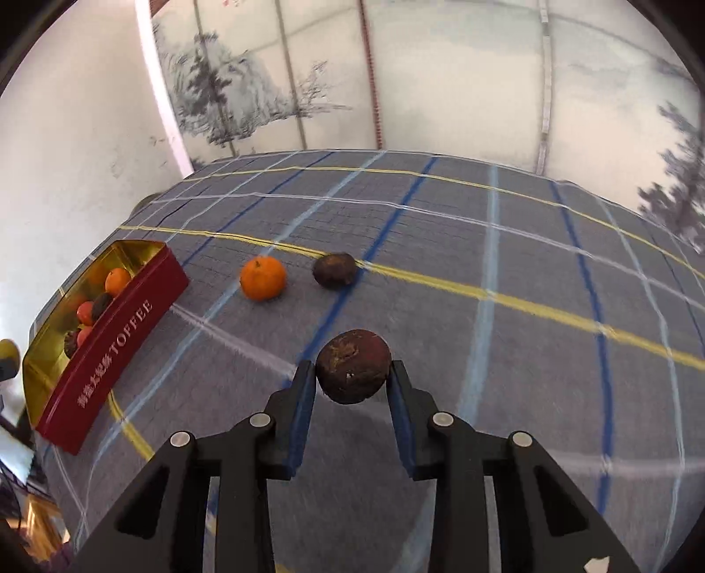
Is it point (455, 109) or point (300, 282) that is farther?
point (455, 109)

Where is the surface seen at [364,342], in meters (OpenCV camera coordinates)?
(0.006, 0.018, 0.115)

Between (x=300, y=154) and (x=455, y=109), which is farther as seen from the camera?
(x=455, y=109)

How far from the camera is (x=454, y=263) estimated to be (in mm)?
214

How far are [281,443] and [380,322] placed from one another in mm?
124

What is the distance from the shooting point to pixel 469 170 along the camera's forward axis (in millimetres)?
362

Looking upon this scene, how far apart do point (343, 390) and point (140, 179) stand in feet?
6.35

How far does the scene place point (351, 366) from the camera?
108 mm

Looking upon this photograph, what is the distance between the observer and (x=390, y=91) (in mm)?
607

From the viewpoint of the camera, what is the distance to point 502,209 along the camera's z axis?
0.889 ft

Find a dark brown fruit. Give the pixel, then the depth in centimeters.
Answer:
[353, 372], 10.6 centimeters

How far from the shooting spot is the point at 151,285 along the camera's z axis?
0.20 m

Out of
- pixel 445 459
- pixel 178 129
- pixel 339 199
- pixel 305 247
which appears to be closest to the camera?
pixel 445 459

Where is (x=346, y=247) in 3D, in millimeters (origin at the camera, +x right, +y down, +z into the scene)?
(-3, -48, 247)

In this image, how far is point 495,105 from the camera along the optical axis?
0.50m

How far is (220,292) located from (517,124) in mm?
775

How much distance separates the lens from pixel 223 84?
3.049 feet

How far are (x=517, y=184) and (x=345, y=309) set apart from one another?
13.02 inches

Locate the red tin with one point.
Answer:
(110,348)
